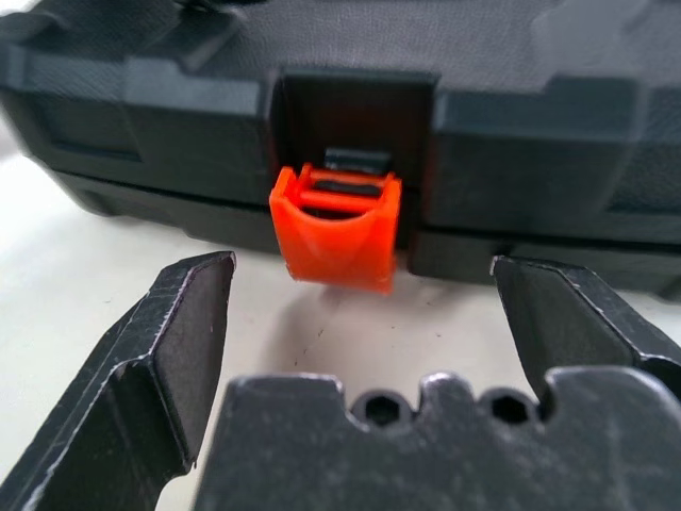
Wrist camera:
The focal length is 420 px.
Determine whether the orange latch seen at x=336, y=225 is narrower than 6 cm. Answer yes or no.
yes
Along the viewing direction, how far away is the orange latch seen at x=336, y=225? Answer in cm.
9 cm
